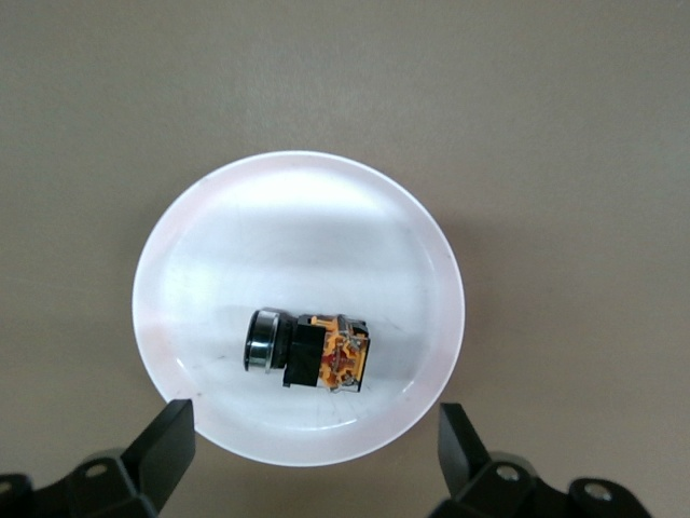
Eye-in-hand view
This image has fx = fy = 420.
1. If an opening were sized for the plate @ 300,232 but the component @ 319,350 needed to pass through, would it be too narrow or too wide?
a) too narrow b) too wide
b)
2. Would the component take up less room on the table than the plate @ 300,232?
a) yes b) no
a)
